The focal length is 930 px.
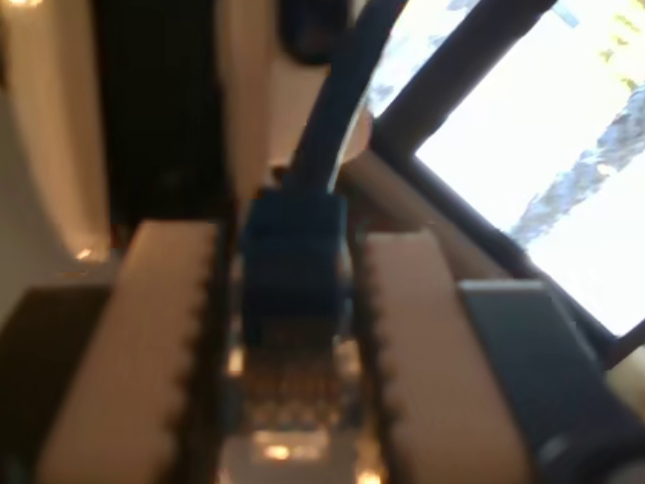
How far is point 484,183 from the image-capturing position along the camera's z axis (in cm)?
276.9

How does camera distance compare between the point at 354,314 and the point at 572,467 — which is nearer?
the point at 572,467

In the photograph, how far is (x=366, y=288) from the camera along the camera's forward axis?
0.104 m

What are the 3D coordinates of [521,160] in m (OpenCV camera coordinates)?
(0.592, -0.244, 2.797)

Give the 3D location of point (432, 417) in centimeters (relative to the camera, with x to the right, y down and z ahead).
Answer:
(0.9, 1.5, 8.0)

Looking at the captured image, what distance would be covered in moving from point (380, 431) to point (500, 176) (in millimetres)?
2755

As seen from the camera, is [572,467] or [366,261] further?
[366,261]

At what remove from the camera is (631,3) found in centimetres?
306.3

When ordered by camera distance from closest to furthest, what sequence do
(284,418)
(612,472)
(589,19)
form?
(612,472), (284,418), (589,19)

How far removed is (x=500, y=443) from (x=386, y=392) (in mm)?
12

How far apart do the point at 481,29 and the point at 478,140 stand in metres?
0.468

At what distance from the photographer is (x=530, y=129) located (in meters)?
2.806

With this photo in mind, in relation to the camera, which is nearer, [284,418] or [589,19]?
[284,418]

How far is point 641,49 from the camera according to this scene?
3.058 metres

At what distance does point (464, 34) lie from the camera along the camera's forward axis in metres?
2.360

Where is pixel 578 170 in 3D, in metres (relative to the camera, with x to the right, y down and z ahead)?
(0.770, -0.214, 2.841)

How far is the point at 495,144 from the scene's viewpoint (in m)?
2.767

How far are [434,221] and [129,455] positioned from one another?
8.126 ft

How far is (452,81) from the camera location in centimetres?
239.2

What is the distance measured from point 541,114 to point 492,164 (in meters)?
0.225

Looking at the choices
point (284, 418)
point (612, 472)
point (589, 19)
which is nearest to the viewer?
point (612, 472)

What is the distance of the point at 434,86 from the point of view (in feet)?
7.894
